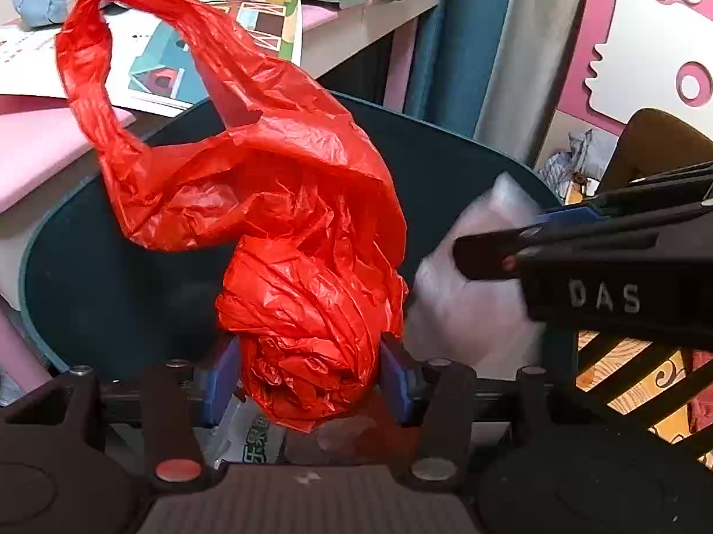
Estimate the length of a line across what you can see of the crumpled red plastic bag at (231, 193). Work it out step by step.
Actual size ≈ 8.6 cm
Edge pixels: (157, 251), (344, 108)
Size in the image = √((344 − 157)² + (251 − 108)²) = 235 px
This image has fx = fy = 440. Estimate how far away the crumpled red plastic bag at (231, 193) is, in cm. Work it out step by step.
Distance from the camera = focal length × actual size ÷ size in the image = 440 × 8.6 ÷ 235 = 16.1 cm
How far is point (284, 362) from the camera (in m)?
0.14
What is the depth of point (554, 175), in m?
0.91
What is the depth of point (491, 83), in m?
1.07
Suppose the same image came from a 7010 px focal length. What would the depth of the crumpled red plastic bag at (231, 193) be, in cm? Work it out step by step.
Distance from the camera = focal length × actual size ÷ size in the image = 7010 × 8.6 ÷ 235 = 256.5 cm
